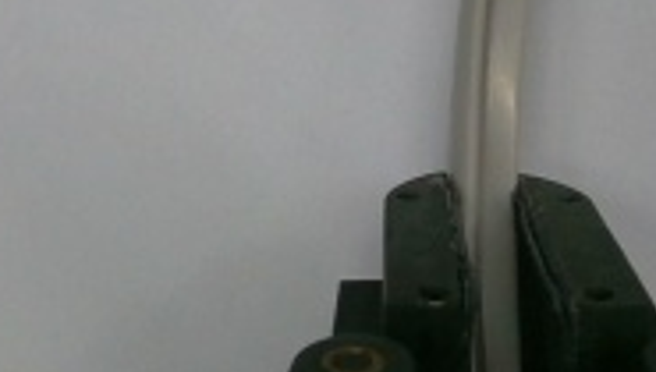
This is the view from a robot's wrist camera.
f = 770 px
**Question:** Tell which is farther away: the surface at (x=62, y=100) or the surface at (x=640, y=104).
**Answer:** the surface at (x=62, y=100)

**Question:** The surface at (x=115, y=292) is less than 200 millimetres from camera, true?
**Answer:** yes

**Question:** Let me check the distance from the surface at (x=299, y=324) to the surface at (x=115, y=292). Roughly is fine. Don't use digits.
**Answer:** twenty-seven millimetres

